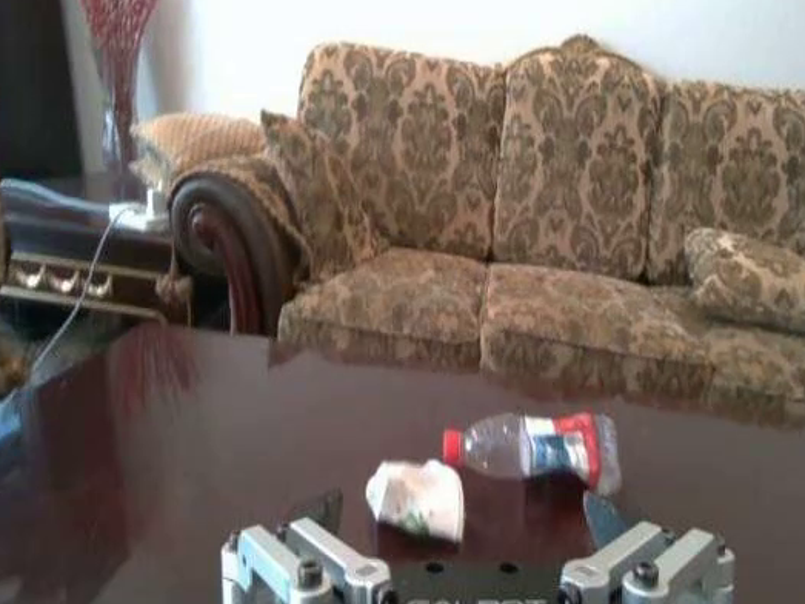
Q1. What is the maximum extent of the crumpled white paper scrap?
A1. 11 cm.

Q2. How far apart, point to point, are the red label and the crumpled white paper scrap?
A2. 24 cm.

